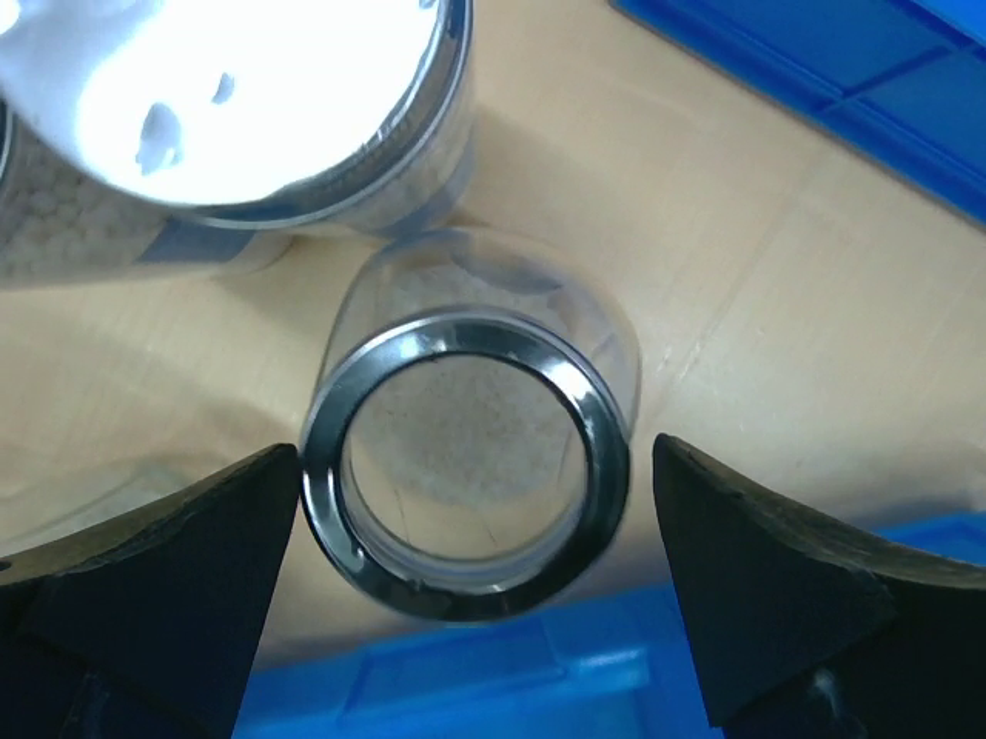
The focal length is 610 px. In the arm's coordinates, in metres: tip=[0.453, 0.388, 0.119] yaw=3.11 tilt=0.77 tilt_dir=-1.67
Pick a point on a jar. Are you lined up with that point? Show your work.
Jar: at (473, 414)
Where the gripper would land if lowered straight down: (470, 402)
Error right in the picture ≈ 0.002 m
Error up in the picture ≈ -0.004 m
Picture right, in the arm's axes = (cos(yaw), sin(yaw)) = (cos(3.11), sin(3.11)) = (-1.000, 0.032)
Picture up, in the arm's axes = (-sin(yaw), cos(yaw)) = (-0.032, -1.000)
Move = error right × picture right + error up × picture up = 0.002 × (-1.000, 0.032) + (-0.004) × (-0.032, -1.000) = (-0.002, 0.004) m
Goal = tip + move = (0.453, 0.388) + (-0.002, 0.004) = (0.451, 0.392) m
Distance to move = √((-0.002)² + 0.004²) = 0.004 m
Lined up (within 0.02 m)? 0.004 < 0.02, so yes
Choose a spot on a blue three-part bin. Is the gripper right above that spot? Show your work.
Blue three-part bin: at (601, 668)
Where the gripper would land if lowered straight down: (470, 402)
Error right in the picture ≈ 0.039 m
Error up in the picture ≈ -0.077 m
Picture right, in the arm's axes = (cos(yaw), sin(yaw)) = (cos(3.11), sin(3.11)) = (-1.000, 0.032)
Picture up, in the arm's axes = (-sin(yaw), cos(yaw)) = (-0.032, -1.000)
Move = error right × picture right + error up × picture up = 0.039 × (-1.000, 0.032) + (-0.077) × (-0.032, -1.000) = (-0.037, 0.078) m
Goal = tip + move = (0.453, 0.388) + (-0.037, 0.078) = (0.416, 0.466) m
Distance to move = √((-0.037)² + 0.078²) = 0.086 m
Lined up (within 0.02 m)? 0.086 ≥ 0.02, so no
